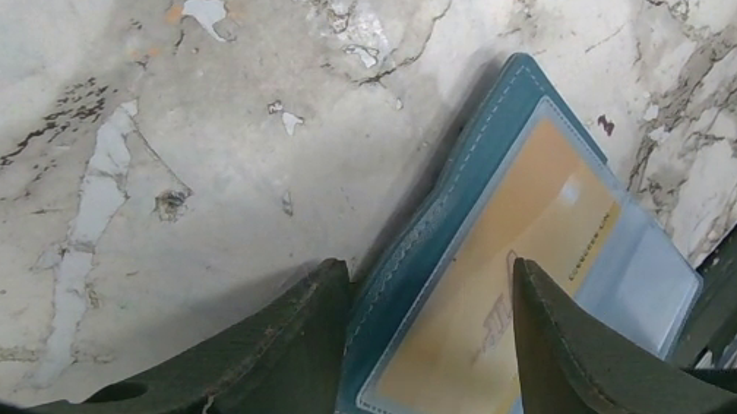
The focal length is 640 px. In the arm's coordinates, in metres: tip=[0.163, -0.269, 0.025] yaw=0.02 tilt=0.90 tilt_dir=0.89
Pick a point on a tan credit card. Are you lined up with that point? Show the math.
Tan credit card: at (549, 215)
Where the gripper would land if lowered straight down: (404, 263)
Gap right in the picture ≈ 0.050 m
Gap up in the picture ≈ 0.003 m
Picture right, in the arm's axes = (cos(yaw), sin(yaw)) = (cos(0.02), sin(0.02)) = (1.000, 0.020)
Picture up, in the arm's axes = (-sin(yaw), cos(yaw)) = (-0.020, 1.000)
Move = gap right · picture right + gap up · picture up = 0.050 · (1.000, 0.020) + 0.003 · (-0.020, 1.000) = (0.050, 0.004) m
New position = tip + move = (0.163, -0.269) + (0.050, 0.004) = (0.213, -0.265) m
Length of the move = √(0.050² + 0.004²) = 0.050 m
Lined up (within 0.02 m)? 0.050 ≥ 0.02, so no
